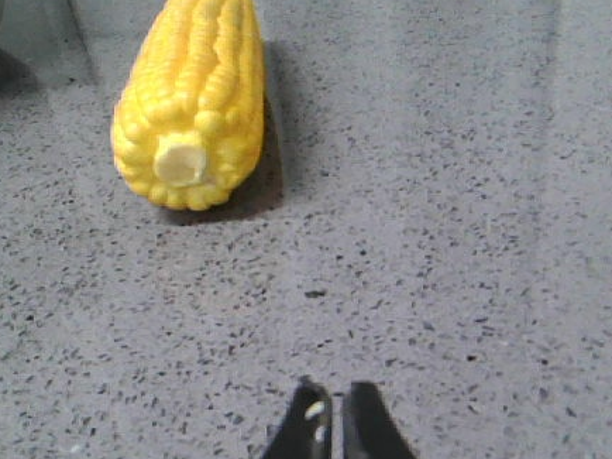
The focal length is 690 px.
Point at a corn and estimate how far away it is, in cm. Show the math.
Location: (189, 110)
Edges: (124, 89), (262, 93)
Apparent size = sqrt((262 - 124)**2 + (93 - 89)**2) = 138 px
Actual size ~ 4.6 cm
Distance from the camera = focal length * actual size / apparent size = 690 * 4.6 / 138 = 23.0 cm
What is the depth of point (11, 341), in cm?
19.9
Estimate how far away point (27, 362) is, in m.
0.19
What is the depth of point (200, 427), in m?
0.17
